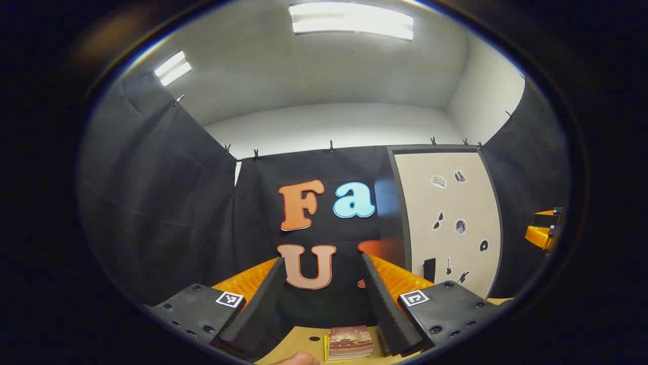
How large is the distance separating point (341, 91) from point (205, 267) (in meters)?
2.457

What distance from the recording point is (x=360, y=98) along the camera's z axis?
6.430 ft

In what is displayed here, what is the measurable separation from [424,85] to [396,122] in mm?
911

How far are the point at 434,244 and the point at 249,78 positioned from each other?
2.450 meters

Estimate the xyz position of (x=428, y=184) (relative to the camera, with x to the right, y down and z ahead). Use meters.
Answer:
(0.309, 0.002, 0.400)

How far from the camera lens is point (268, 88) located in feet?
5.736

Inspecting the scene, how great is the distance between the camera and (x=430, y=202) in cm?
37.7

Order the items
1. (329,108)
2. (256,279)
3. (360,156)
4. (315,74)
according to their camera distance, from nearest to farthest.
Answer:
(256,279)
(360,156)
(315,74)
(329,108)

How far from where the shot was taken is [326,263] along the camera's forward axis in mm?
719

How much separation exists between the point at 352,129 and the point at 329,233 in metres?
1.466

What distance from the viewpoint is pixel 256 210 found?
34.95 inches

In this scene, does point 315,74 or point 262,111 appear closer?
point 315,74

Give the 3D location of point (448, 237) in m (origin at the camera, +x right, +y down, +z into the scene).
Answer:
(0.354, 0.170, 0.328)

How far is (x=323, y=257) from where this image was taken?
2.404 feet

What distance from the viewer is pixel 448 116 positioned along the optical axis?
5.967 ft

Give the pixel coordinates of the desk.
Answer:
(309, 337)

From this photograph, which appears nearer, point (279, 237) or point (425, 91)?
point (279, 237)

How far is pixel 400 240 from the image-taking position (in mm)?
399
